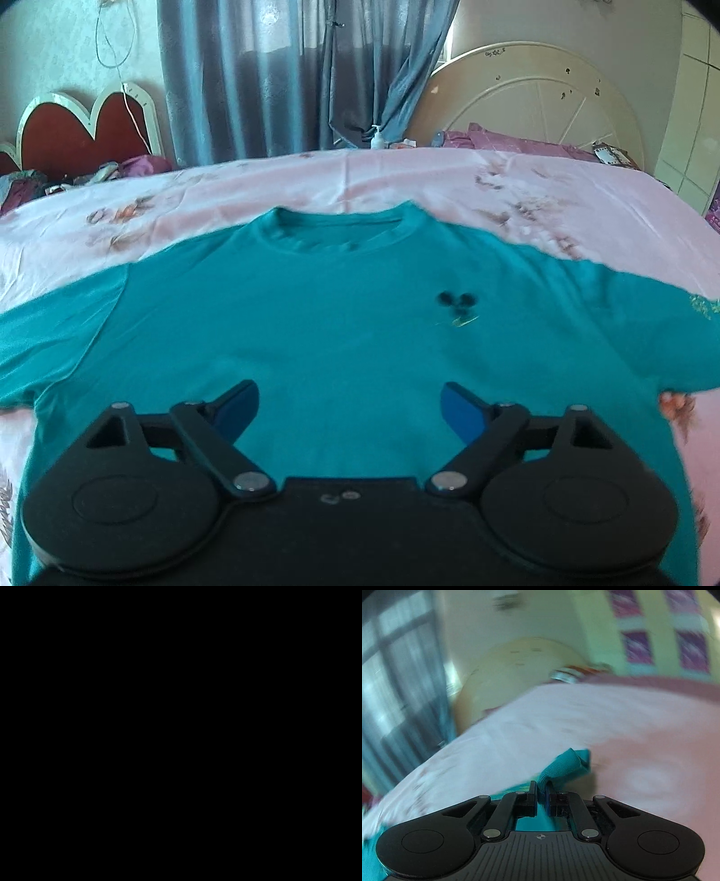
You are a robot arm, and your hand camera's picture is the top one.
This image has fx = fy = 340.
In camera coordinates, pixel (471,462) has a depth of 6.8 cm.
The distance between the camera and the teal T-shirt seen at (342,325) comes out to 26.2 cm.
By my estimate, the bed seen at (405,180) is 45.1 cm from the camera.
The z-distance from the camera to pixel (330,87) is 124.1 cm.
